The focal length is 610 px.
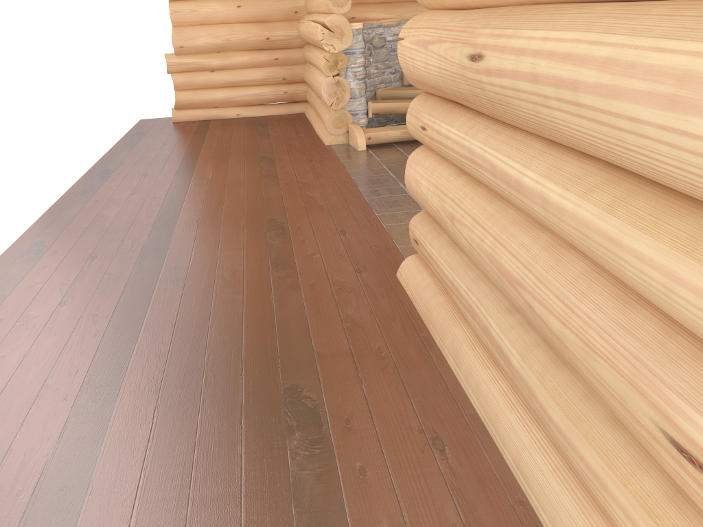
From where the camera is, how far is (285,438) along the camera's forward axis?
101 inches

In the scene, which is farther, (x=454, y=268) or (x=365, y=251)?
(x=365, y=251)

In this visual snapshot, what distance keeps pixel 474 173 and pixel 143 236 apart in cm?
329

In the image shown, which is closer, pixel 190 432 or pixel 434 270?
pixel 190 432

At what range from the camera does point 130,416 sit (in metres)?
2.75

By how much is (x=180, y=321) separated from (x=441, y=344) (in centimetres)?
155

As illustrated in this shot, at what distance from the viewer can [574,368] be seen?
190 centimetres

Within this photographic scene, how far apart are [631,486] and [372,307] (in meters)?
2.09

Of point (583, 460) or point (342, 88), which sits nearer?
point (583, 460)

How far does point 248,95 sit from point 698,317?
1019 centimetres

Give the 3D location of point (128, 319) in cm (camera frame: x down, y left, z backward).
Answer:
(34, 134, -366)

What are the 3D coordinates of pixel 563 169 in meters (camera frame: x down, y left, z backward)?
(-0.30, -0.68, -1.95)

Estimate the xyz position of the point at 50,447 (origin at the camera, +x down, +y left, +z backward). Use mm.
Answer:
(779, 1278, -2584)

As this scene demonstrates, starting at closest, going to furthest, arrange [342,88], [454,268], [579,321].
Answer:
[579,321]
[454,268]
[342,88]

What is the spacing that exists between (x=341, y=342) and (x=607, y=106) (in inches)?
81.3

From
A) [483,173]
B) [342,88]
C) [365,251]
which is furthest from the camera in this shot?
[342,88]

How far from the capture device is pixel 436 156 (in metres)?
3.44

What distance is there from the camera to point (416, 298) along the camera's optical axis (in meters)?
3.63

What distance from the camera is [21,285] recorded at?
4236mm

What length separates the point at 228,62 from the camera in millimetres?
10439

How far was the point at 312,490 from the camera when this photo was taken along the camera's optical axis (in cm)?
227

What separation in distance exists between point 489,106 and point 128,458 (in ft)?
6.69

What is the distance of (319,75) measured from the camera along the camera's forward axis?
8.50 m
